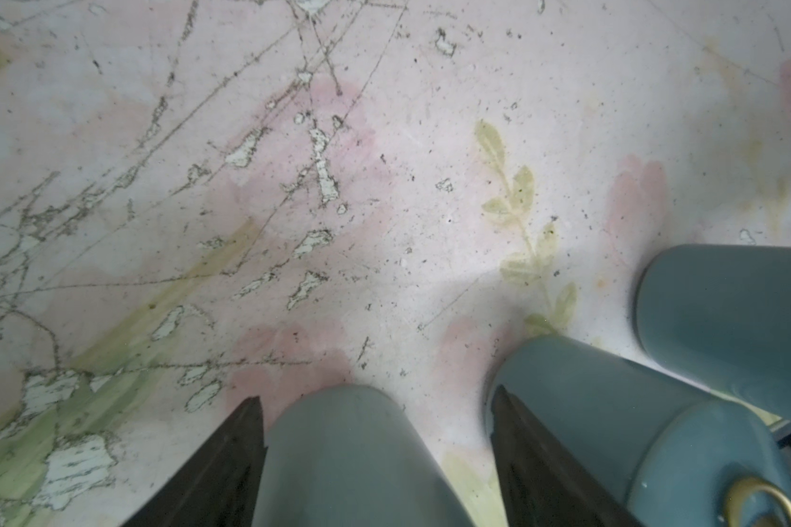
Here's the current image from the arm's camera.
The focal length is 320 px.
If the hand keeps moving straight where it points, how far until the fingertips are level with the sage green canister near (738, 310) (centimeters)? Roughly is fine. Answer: 6 centimeters.
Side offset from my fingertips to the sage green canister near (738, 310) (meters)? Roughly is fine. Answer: Right: 0.17 meters.
